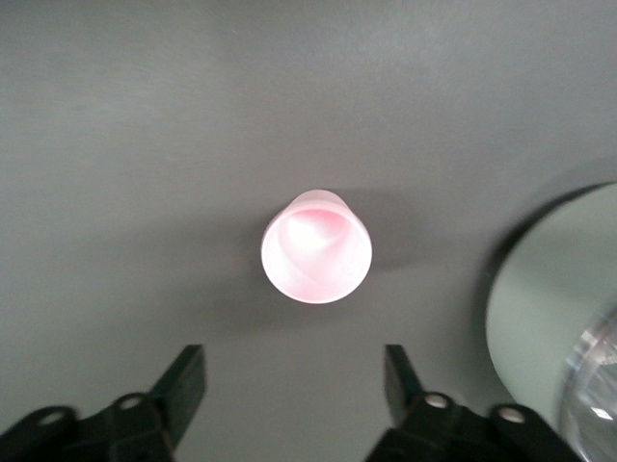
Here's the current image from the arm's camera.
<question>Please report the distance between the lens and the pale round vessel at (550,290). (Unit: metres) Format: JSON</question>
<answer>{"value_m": 0.268}</answer>
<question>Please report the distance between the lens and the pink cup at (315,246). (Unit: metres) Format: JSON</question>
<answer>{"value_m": 0.320}</answer>
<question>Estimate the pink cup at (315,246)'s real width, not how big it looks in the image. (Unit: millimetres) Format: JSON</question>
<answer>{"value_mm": 72}</answer>
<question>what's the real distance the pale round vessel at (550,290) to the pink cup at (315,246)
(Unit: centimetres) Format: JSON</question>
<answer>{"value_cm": 18.0}</answer>
